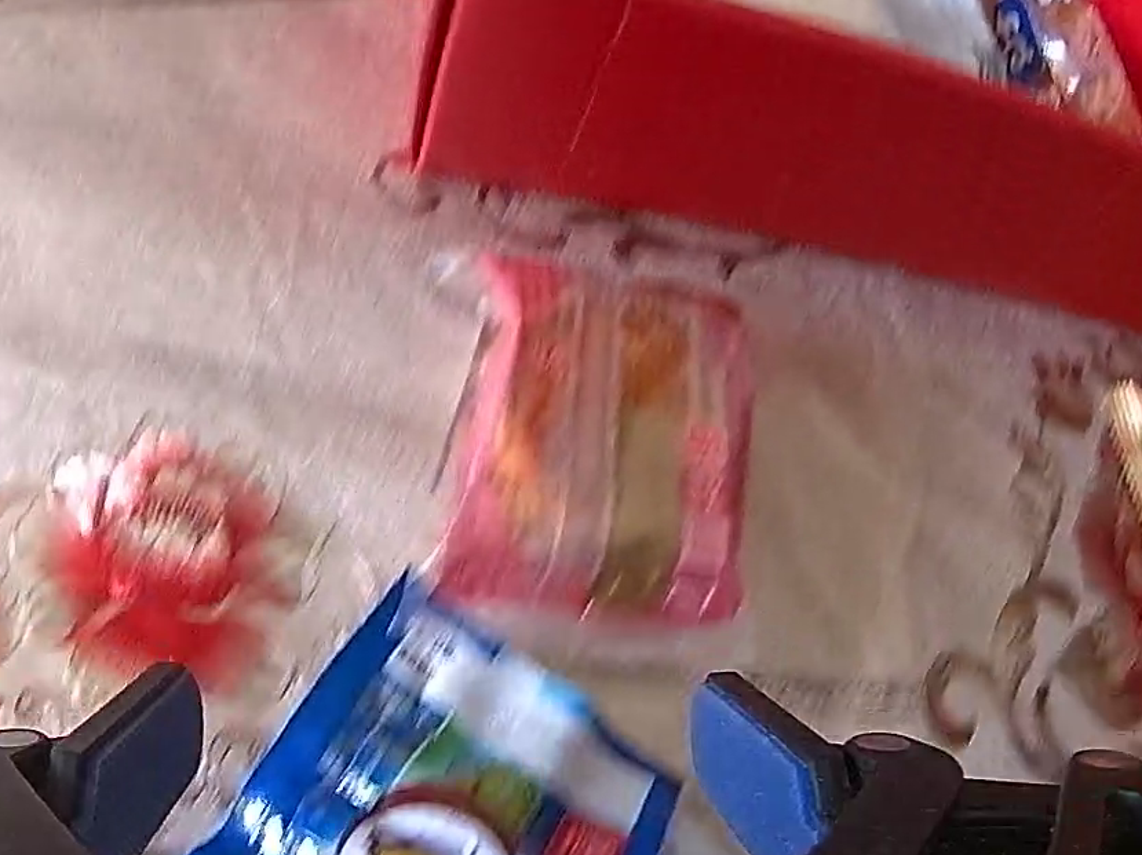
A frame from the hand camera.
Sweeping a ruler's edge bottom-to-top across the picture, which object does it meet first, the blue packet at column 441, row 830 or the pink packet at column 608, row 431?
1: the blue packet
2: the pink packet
1: the blue packet
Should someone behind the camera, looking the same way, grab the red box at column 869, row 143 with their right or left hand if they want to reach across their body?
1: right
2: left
2: left
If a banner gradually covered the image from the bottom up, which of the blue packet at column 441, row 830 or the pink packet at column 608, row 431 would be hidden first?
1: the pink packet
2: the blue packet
2: the blue packet
